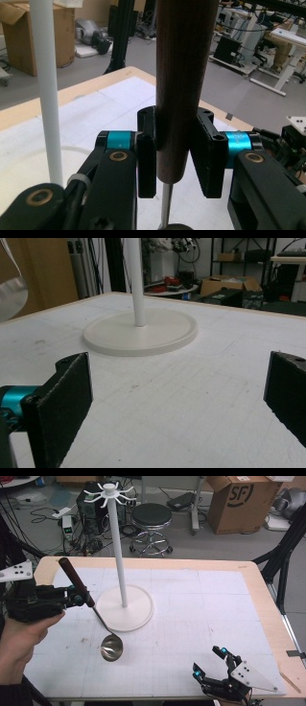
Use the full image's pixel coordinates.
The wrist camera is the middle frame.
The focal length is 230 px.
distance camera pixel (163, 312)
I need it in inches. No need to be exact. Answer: 19 in
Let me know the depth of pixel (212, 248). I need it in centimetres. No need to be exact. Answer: 307 cm
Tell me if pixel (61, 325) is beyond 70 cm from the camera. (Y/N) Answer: N
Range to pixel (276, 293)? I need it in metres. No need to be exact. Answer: 2.33 m
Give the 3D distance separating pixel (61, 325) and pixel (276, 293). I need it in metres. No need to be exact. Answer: 2.43 m
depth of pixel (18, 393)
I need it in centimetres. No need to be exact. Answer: 7 cm
